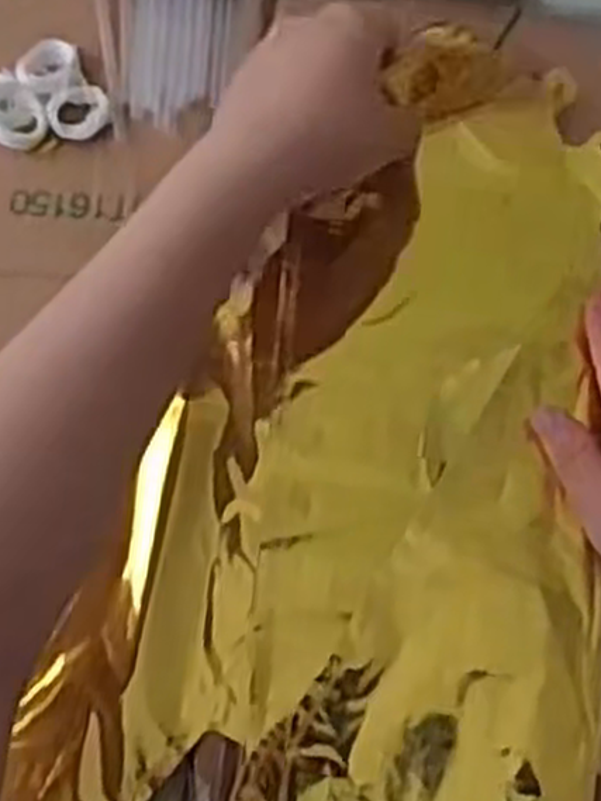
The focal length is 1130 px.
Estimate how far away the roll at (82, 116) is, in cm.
49.1
